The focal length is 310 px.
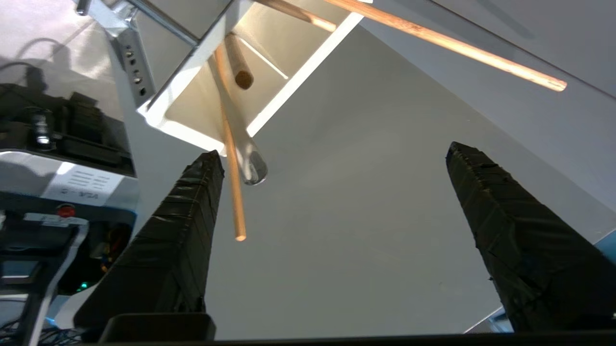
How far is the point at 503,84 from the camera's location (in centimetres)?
28.4

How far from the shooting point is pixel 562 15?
20.1 cm

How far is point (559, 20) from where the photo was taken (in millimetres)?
204

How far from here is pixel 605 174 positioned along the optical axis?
0.806ft

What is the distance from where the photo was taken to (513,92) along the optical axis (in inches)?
10.94

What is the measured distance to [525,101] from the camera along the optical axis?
0.894 ft

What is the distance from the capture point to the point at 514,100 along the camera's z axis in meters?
0.285

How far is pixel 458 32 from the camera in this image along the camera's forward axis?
288 mm
